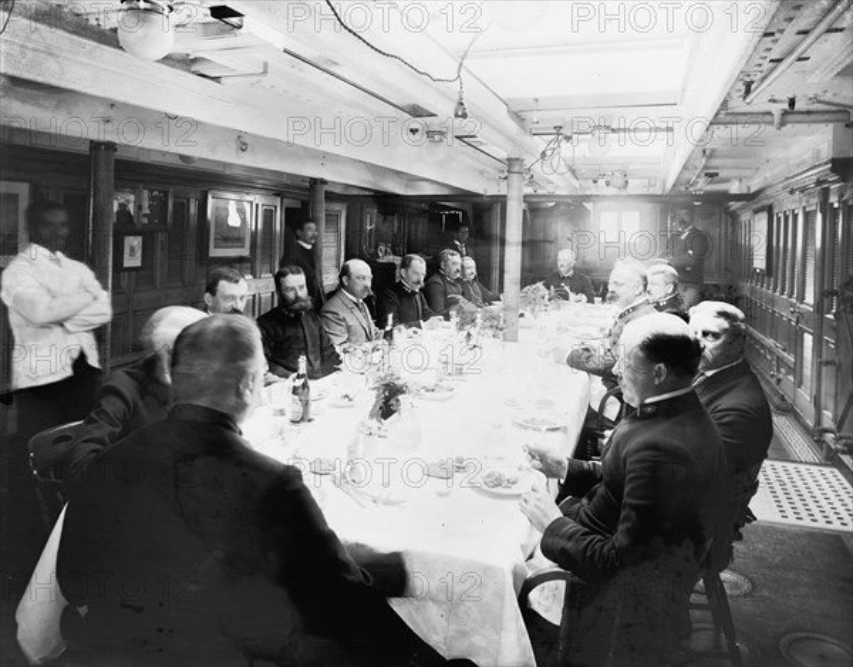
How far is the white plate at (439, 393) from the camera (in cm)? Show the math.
Edges: (418, 393), (455, 393)
True size ≈ 15.4 cm
Size in the image = 455 - 418 = 37 px
Focal length ≈ 650 px
Depth = focal length × true size / size in the image = 650 × 15.4 / 37 = 270.5 cm
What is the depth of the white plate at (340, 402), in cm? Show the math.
Edges: (329, 405), (354, 402)
True size ≈ 9.8 cm
Size in the image = √((354 - 329)² + (405 - 402)²) = 25 px
Depth = focal length × true size / size in the image = 650 × 9.8 / 25 = 254.8 cm
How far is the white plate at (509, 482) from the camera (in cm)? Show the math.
Edges: (477, 482), (535, 483)
True size ≈ 15.3 cm
Size in the image = √((535 - 477)² + (483 - 482)²) = 58 px
Depth = focal length × true size / size in the image = 650 × 15.3 / 58 = 171.5 cm
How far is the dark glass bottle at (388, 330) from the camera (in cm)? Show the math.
Edges: (390, 313), (388, 344)
True size ≈ 18.0 cm
Size in the image = √((390 - 388)² + (344 - 313)²) = 31 px
Depth = focal length × true size / size in the image = 650 × 18.0 / 31 = 377.4 cm
